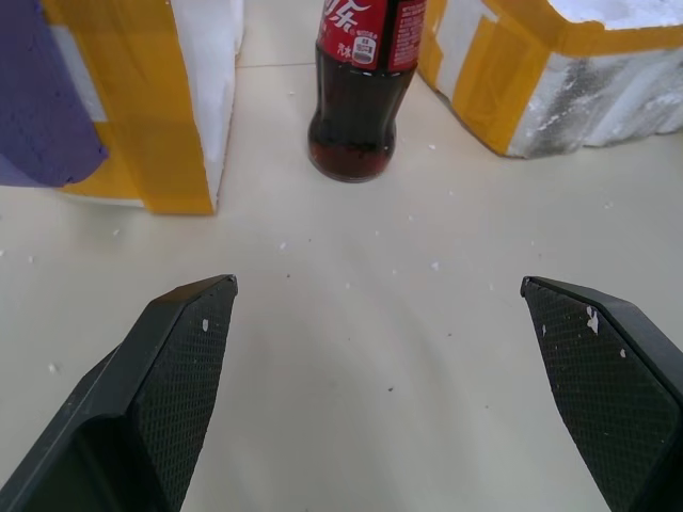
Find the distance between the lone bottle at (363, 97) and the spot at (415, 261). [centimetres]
Roughly 9.4 cm.
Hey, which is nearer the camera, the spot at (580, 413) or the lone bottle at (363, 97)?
The spot at (580, 413).
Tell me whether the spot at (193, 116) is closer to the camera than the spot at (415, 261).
Yep.
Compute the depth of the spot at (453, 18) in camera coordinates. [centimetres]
Roughly 29.9 cm.
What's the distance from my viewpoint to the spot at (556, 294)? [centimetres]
Roughly 8.7 cm.
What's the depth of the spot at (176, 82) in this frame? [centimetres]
Roughly 17.1 cm.
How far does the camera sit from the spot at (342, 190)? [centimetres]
Roughly 26.8 cm.
